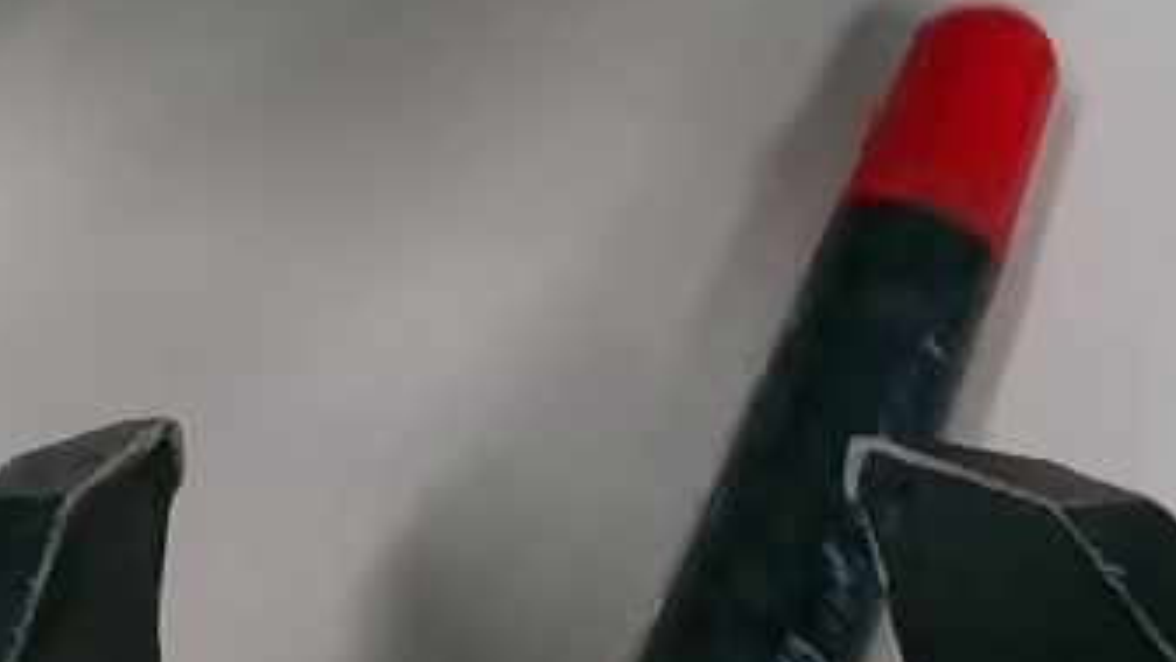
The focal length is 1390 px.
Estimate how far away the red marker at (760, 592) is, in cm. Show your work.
Actual size ≈ 1.8 cm
Opposite edges: (680, 565), (868, 630)
Size in the image = √((868 - 680)² + (630 - 565)²) = 199 px
Distance = focal length × actual size / size in the image = 1390 × 1.8 / 199 = 12.6 cm
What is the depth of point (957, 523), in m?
0.088
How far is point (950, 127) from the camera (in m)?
0.152
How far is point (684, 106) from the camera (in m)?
0.171
